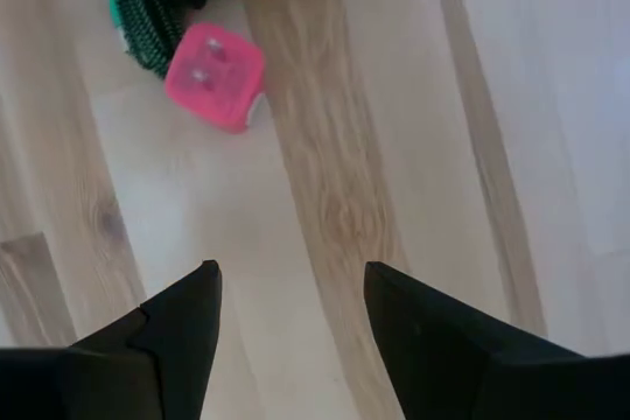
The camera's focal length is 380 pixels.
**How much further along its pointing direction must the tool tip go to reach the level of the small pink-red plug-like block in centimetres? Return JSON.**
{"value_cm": 6.0}

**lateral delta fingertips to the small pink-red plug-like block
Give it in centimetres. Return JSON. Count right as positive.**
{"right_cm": -2.8}

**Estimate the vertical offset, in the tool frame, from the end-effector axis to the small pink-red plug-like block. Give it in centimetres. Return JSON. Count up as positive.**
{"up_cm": 5.8}

